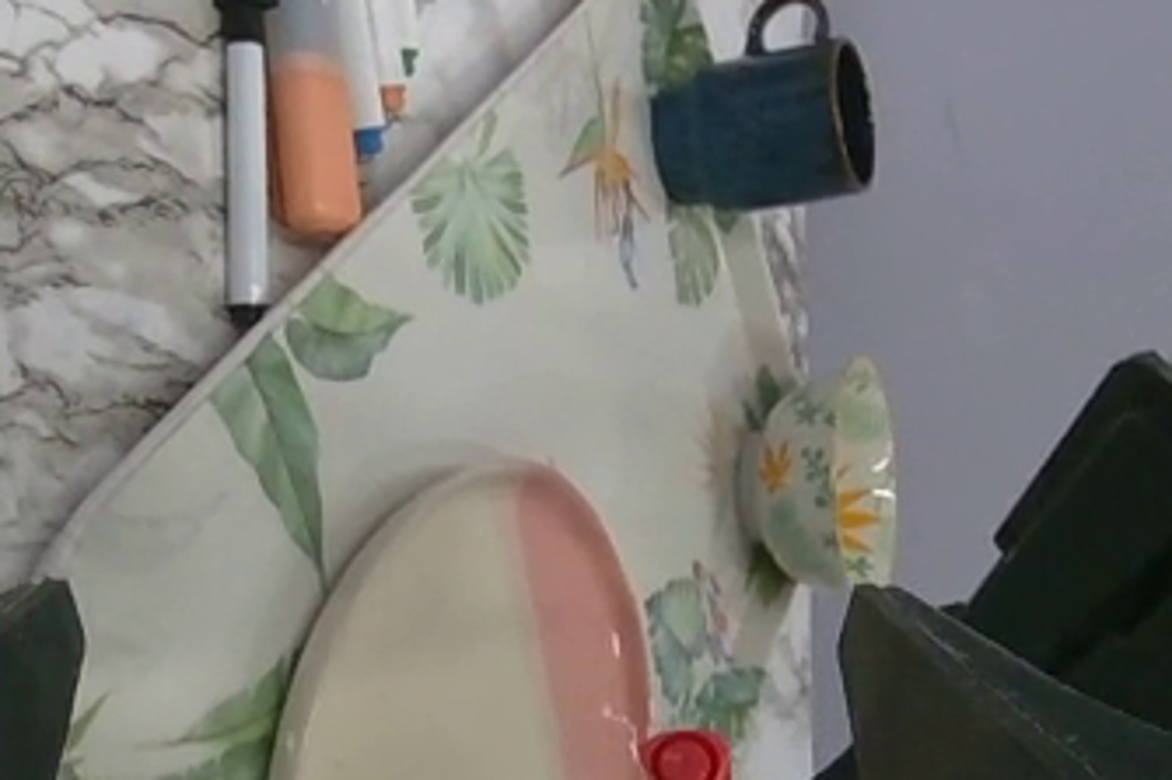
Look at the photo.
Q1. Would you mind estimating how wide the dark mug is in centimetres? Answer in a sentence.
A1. I'd put it at 9.2 cm.

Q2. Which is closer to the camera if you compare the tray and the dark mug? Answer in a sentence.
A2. It looks like the tray is nearer.

